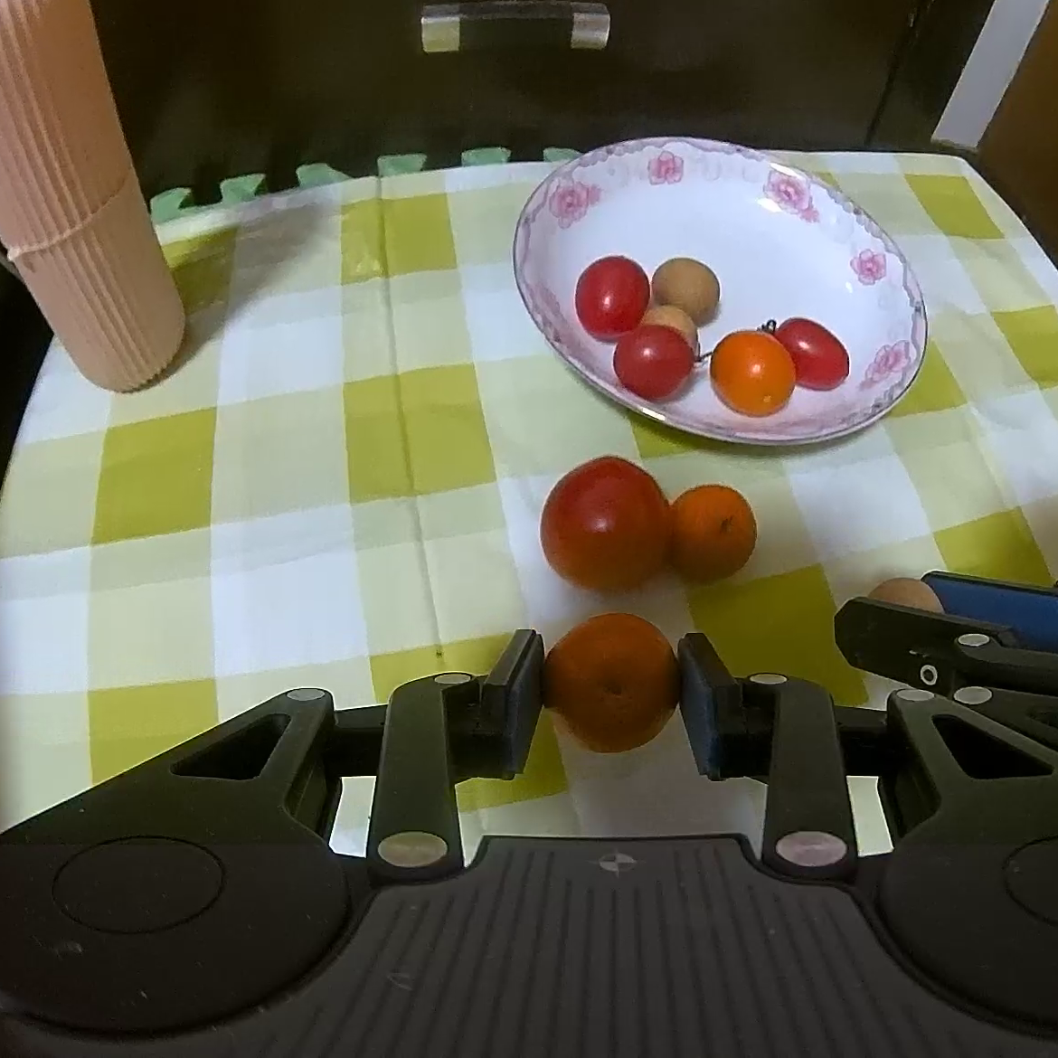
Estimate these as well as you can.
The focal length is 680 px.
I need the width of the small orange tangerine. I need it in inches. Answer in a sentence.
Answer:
That'd be about 1.2 inches.
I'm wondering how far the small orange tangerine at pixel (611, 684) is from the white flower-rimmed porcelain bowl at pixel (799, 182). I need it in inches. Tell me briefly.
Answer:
Roughly 11.0 inches in a straight line.
